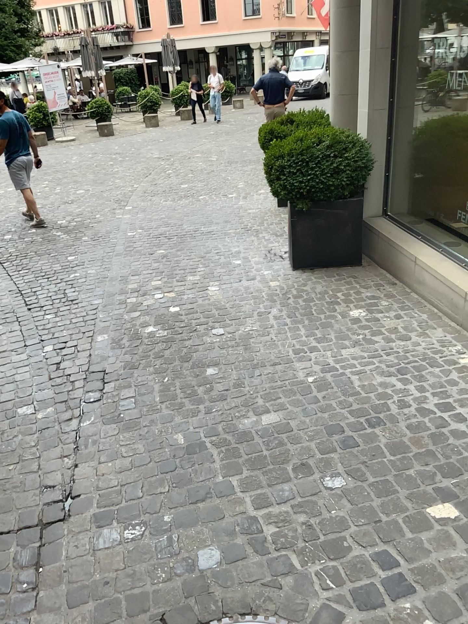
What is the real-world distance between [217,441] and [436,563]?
1078 millimetres

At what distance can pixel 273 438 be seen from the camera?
2447mm

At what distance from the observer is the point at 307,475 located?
2191 millimetres

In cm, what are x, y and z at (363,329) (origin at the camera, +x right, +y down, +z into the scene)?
(85, 16, 338)

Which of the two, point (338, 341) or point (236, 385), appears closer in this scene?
point (236, 385)

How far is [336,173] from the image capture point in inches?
163

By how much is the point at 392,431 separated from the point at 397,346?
0.85m

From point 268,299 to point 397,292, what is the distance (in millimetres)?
972

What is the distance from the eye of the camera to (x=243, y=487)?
7.12 ft

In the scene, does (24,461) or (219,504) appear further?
(24,461)

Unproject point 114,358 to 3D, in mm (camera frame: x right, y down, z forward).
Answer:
(-766, 344, 3369)

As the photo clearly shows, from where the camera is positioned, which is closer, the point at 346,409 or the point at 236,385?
the point at 346,409

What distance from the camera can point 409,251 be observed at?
397cm

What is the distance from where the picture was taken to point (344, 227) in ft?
14.5

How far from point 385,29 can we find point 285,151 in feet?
3.94

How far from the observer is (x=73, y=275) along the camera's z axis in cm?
489

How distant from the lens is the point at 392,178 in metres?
4.63

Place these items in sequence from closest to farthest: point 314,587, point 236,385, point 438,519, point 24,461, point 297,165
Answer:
1. point 314,587
2. point 438,519
3. point 24,461
4. point 236,385
5. point 297,165

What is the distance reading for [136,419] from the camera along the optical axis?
271 centimetres

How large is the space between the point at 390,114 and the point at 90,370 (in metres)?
3.23

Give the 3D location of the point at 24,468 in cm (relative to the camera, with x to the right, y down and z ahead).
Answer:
(-97, 75, 241)

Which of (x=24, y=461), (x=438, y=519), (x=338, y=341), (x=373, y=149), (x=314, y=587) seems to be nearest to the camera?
(x=314, y=587)

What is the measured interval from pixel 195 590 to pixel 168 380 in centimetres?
142
